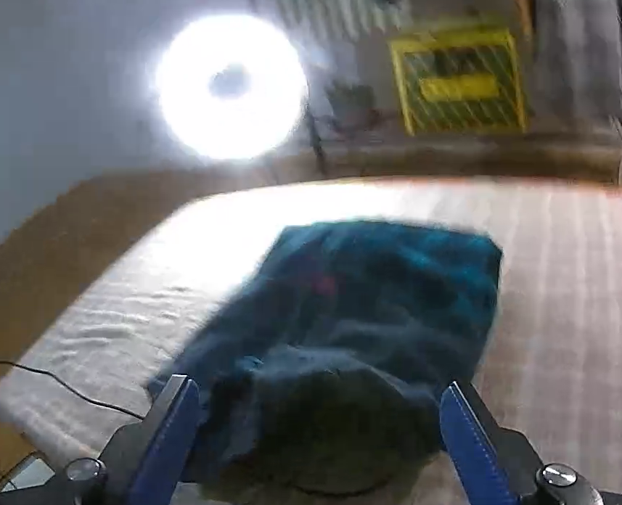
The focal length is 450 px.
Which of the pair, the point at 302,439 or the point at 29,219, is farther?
the point at 29,219

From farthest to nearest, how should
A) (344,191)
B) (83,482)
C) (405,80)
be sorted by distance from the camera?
(405,80)
(344,191)
(83,482)

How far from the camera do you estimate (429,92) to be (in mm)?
1098

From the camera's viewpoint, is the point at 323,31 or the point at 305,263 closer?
the point at 305,263

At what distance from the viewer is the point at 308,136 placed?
59.72 inches

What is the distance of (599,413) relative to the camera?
284 millimetres

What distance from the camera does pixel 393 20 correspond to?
109.3 centimetres

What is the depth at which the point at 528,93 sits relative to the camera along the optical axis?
3.271 ft

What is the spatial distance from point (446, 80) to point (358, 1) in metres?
0.335

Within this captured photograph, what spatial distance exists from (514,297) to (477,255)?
0.196 ft

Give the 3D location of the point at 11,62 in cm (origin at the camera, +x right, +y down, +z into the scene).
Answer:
(-176.6, -113.4, 203.3)

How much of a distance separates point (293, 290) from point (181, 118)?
0.602 m

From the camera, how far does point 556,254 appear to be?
0.470 metres

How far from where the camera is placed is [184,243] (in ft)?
2.470

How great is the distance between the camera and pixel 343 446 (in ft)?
1.073

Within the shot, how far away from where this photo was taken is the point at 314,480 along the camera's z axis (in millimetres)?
317

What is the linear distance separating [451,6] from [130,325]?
1.142 metres

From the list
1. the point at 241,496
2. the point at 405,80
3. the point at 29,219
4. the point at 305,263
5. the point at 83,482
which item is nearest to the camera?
the point at 83,482

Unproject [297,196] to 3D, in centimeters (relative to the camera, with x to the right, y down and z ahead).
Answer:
(-2.5, -10.0, 79.7)

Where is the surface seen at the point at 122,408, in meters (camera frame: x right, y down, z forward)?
(-0.214, 0.175, 0.453)

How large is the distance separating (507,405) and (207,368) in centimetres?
28.4

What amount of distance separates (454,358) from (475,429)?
27.5cm

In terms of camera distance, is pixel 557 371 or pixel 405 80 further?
pixel 405 80
